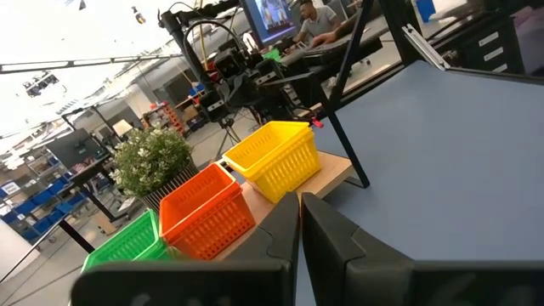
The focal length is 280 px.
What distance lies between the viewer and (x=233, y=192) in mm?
378

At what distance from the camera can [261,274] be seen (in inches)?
1.34

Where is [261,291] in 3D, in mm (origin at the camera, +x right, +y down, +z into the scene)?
(-2, 17, 35)

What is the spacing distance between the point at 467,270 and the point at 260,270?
0.026m

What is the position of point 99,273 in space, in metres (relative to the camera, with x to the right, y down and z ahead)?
(-0.022, 0.015, 0.034)

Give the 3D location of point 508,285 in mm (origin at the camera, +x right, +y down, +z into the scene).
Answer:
(30, 17, 35)

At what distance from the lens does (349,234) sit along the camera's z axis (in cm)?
7.0

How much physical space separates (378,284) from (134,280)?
1.44 inches

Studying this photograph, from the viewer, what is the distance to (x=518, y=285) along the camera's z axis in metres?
0.035

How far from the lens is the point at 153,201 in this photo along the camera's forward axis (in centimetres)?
58.1

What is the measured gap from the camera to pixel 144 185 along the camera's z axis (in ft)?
1.837

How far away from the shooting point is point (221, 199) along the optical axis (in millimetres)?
373

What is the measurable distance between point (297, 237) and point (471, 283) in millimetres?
39

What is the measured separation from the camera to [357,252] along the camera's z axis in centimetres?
6.0

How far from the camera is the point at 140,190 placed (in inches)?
22.27

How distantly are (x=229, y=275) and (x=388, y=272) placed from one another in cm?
2.5
